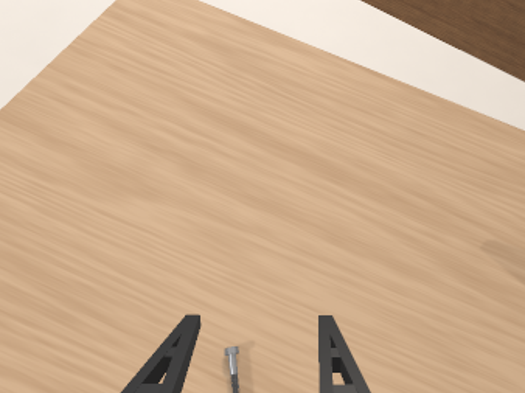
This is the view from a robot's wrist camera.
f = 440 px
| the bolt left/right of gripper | Left. |
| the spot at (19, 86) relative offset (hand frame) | Left by 176 millimetres, up by 38 millimetres, forward by 172 millimetres. |
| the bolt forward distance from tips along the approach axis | 50 millimetres. |
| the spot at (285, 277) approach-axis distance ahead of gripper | 94 millimetres. |
